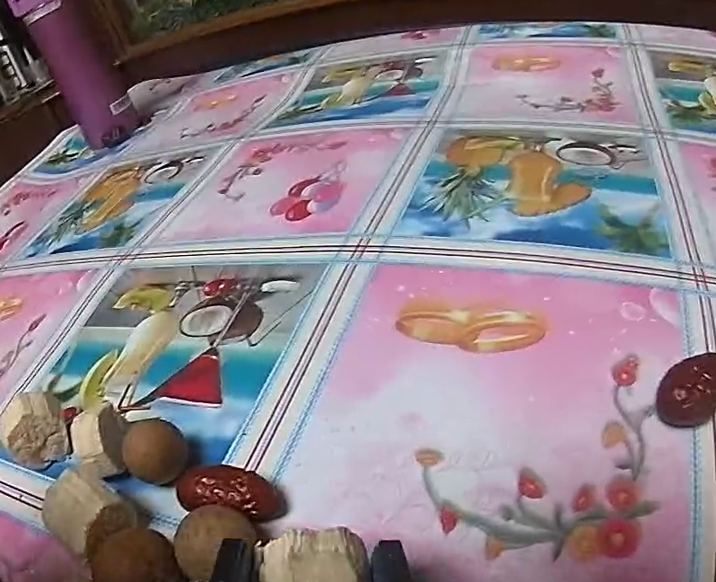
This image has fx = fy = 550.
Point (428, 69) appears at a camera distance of 42.4 centimetres.
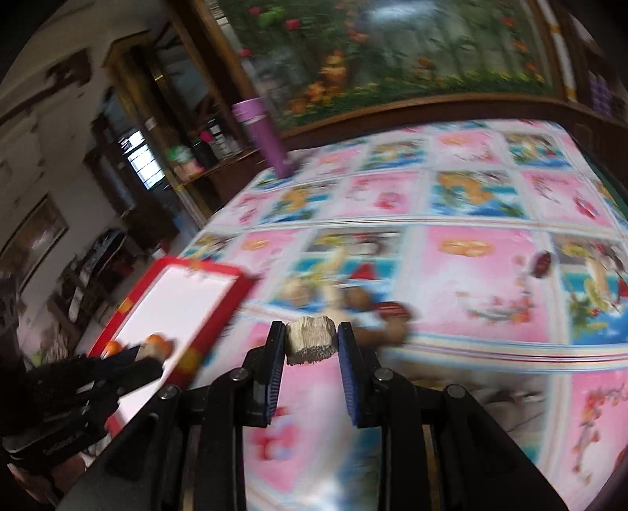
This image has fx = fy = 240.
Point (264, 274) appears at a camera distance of 29.8 centimetres.
